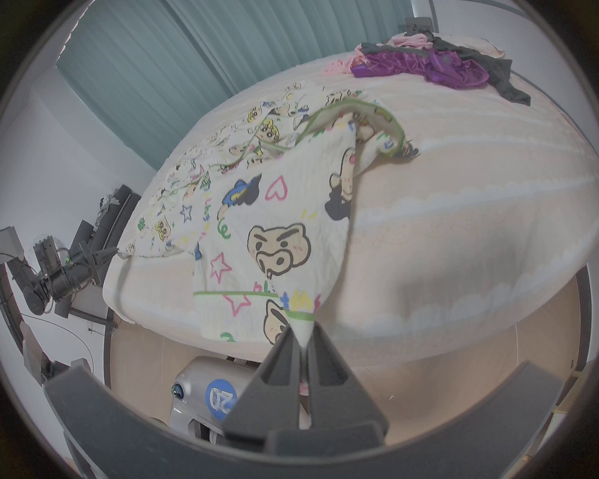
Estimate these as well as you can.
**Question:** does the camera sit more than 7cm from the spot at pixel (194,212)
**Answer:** yes

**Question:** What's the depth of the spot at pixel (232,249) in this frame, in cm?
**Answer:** 12.7cm

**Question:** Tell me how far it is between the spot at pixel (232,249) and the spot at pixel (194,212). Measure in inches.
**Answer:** 3.9in

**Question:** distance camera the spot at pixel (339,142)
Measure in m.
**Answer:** 0.115m

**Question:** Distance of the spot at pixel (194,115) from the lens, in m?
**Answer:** 1.255m

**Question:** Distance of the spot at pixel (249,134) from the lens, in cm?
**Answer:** 26.7cm

